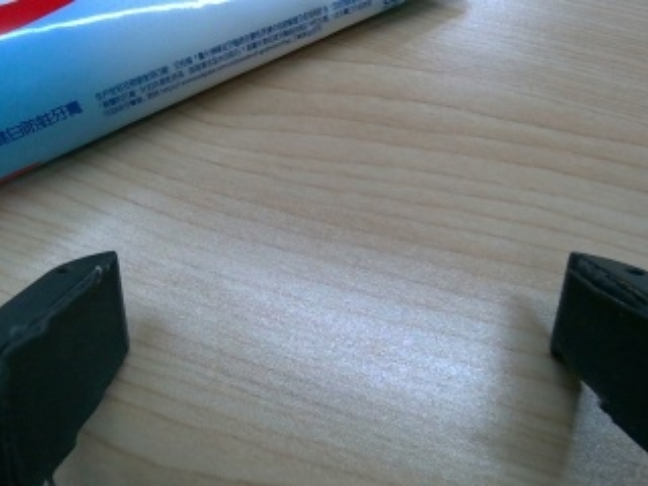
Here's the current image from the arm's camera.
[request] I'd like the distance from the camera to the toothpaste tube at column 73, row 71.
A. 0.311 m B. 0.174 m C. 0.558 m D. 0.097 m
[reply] D
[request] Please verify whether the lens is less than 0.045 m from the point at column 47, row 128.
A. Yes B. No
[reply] B
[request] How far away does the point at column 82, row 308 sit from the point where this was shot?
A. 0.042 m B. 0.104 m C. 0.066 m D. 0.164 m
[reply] C
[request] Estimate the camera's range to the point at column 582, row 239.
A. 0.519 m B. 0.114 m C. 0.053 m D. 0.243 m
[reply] B
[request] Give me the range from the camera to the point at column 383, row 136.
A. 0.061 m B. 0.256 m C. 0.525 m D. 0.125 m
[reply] D
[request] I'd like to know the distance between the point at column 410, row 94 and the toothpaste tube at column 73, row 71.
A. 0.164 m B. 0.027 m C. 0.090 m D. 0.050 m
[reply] C
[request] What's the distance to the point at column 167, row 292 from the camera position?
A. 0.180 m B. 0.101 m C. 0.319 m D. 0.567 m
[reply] B
